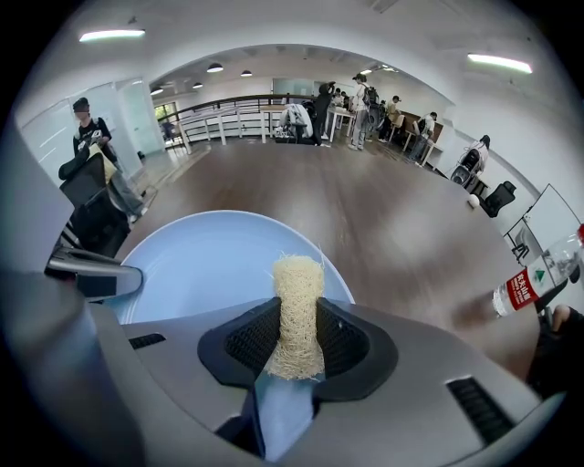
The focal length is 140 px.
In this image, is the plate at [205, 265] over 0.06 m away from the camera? Yes
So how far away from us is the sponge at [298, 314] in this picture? 0.096 m
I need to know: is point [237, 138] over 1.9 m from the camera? Yes
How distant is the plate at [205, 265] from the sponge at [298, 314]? 0.107 m
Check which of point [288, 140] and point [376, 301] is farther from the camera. Point [288, 140]
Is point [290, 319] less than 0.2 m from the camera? Yes
